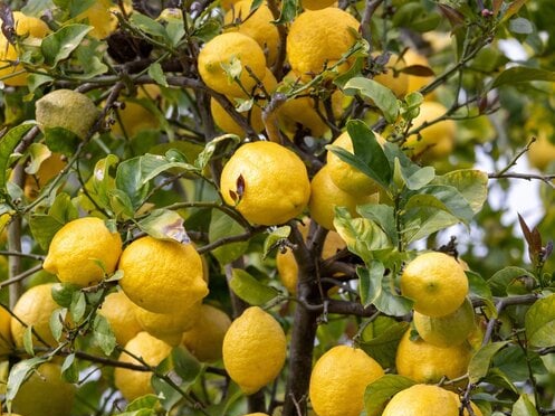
Tell me how far into the scene the ripe lemon at (162,274) sits, measured from the camera. Tell me briefly. -> Roughly 1.44 m from the viewpoint.
Not the length, the width: how wide is the ripe lemon at (162,274)? Tell me briefly. -> About 0.06 m.
